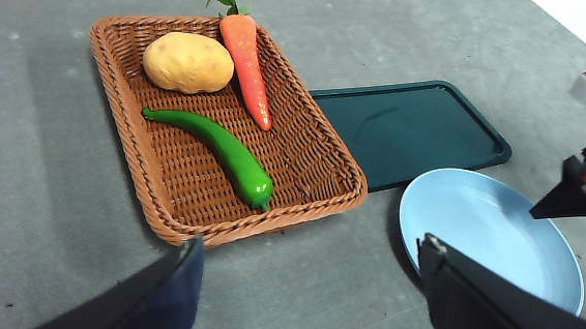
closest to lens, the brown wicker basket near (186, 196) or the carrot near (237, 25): the brown wicker basket
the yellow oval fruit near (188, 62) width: 6.1cm
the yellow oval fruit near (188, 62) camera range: 47.7cm
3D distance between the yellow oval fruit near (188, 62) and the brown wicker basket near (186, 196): 14.2cm
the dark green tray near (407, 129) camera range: 60.6cm
